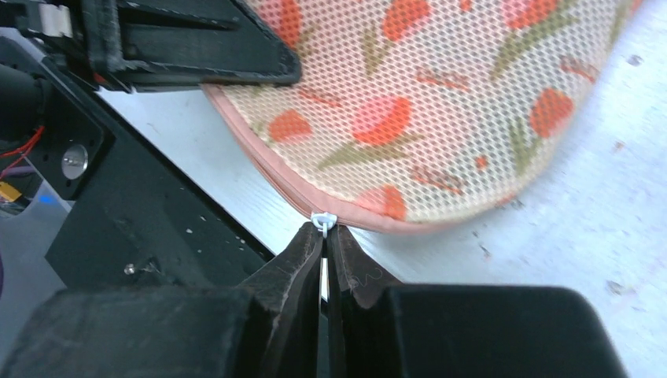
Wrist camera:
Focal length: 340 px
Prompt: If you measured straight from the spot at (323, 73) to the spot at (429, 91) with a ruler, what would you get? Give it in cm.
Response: About 5.1 cm.

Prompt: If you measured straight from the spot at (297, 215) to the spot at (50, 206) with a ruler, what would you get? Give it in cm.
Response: About 23.9 cm.

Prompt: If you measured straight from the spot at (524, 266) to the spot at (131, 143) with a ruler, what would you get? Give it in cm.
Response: About 28.5 cm.

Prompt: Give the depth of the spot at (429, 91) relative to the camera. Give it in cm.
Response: About 15.2 cm.

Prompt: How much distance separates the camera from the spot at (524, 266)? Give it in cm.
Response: About 16.9 cm.

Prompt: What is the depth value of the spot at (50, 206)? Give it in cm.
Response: About 29.6 cm.

